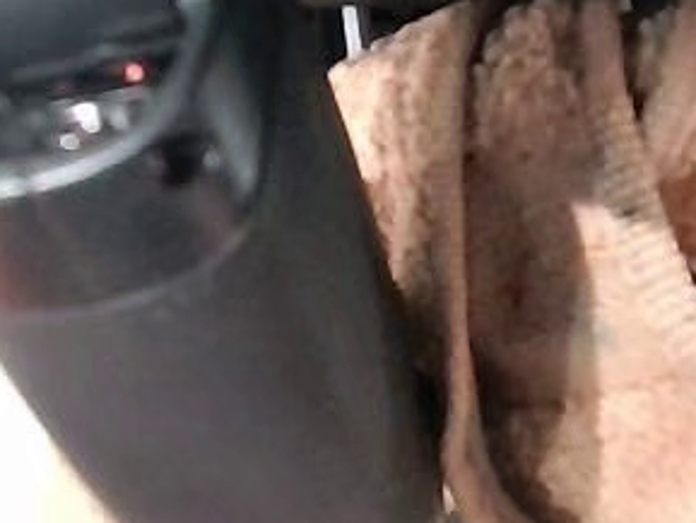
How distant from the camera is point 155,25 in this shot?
58mm

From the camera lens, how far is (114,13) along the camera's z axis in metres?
0.06

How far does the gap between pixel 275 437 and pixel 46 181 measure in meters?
0.03

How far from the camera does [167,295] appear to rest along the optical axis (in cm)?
6.2

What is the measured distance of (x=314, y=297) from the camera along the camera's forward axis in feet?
0.23

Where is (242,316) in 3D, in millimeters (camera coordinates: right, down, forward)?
(-9, 5, 65)

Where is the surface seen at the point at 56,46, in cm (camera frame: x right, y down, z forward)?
(-2.3, -1.7, 6.0)

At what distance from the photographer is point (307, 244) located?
66 mm

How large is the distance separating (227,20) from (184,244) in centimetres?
1.8

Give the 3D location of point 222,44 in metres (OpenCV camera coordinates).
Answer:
(-0.010, -0.017, 0.057)

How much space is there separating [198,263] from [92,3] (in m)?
0.02

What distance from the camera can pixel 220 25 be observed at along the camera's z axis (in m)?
0.06

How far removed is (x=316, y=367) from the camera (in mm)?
72

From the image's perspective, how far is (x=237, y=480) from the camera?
0.08 meters

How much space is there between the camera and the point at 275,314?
0.219ft
